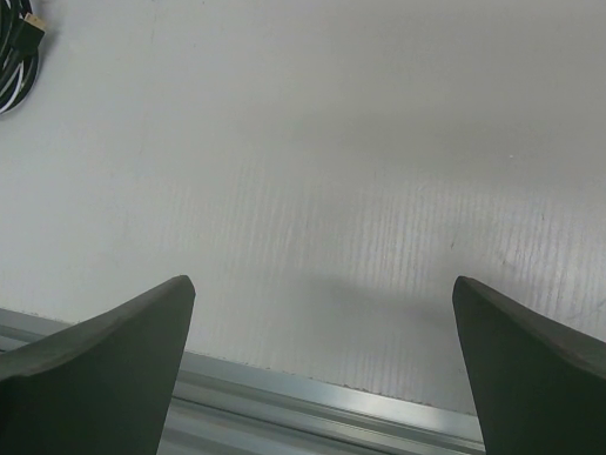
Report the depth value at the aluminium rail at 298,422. About 10.3 inches
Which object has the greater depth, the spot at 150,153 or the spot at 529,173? The spot at 150,153
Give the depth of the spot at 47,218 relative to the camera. About 12.8 inches
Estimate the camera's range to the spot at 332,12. About 10.6 inches
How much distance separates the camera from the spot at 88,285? About 12.3 inches
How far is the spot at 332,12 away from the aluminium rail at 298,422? About 9.4 inches
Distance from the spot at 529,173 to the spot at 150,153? About 9.0 inches
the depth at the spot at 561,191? About 8.9 inches
